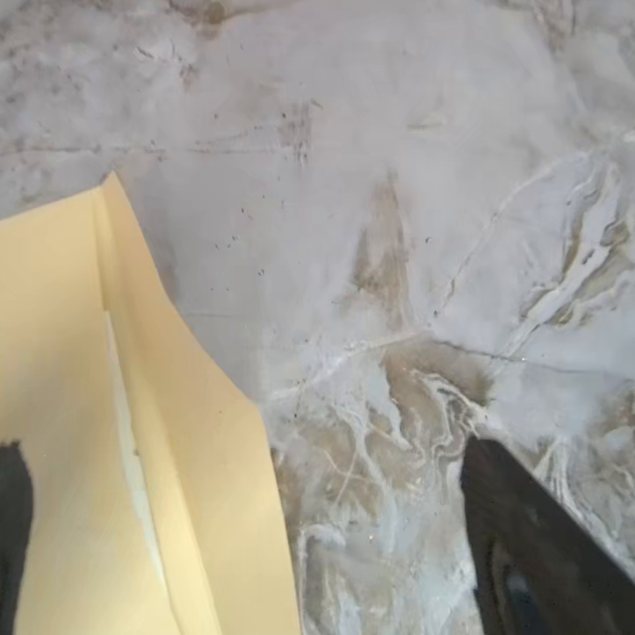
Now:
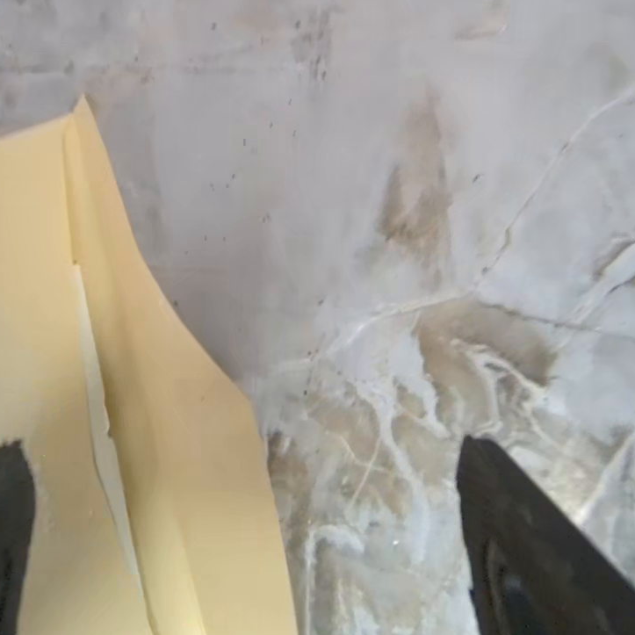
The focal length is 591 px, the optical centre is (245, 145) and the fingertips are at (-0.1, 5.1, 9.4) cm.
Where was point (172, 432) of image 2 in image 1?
[190, 448]
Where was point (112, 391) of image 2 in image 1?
[138, 416]
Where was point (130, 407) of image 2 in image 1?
[153, 430]
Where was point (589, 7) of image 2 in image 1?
[511, 105]
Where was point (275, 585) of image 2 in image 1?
[281, 579]
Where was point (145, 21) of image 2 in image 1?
[159, 111]
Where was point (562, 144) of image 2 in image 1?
[493, 213]
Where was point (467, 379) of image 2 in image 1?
[424, 402]
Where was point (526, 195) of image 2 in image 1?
[466, 253]
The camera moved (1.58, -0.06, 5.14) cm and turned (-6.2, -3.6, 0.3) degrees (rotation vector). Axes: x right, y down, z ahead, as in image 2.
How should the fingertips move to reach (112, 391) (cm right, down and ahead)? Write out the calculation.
Match in image 1: (138, 416)
Lens distortion: small
Corrected for the turn = (138, 416) rotated by (6.2, 3.6, -0.3) degrees = (181, 340)
Shift in x = 181 - 112 = 69 px
Pixels from centre = 181 - 245 = -64 px
Depth = (focal length * move right - pixels from centre * move ahead) / shift = (591 * 1.58 - (-64) * 5.14) / 69 = (933.78 - (-328.96)) / 69 = 1262.74 / 69 = 18.3 cm
Right of the camera: about -4.1 cm
Down from the camera: about 7.1 cm
From the fingertips = (right, down, depth) - fingertips = (-4.1, 7.1, 18.3) - (-0.1, 5.1, 9.4) = (-4.0, 2.0, 8.9) cm
Would the fingertips close on that exact spot? no
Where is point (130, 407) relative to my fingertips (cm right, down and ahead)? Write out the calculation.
Match in image 1: (153, 430)
Lens distortion: small
Corrected for the turn = (153, 430) rotated by (6.2, 3.6, -0.3) degrees = (195, 353)
Shift in x = 195 - 130 = 65 px
Pixels from centre = 195 - 245 = -50 px
Depth = (focal length * move right - pixels from centre * move ahead) / shift = (591 * 1.58 - (-50) * 5.14) / 65 = (933.78 - (-257)) / 65 = 1190.78 / 65 = 18.3 cm
Right of the camera: about -3.6 cm
Down from the camera: about 7.6 cm
From the fingertips = (right, down, depth) - fingertips = (-3.6, 7.6, 18.3) - (-0.1, 5.1, 9.4) = (-3.5, 2.5, 8.9) cm
Would the fingertips close on that exact spot? no
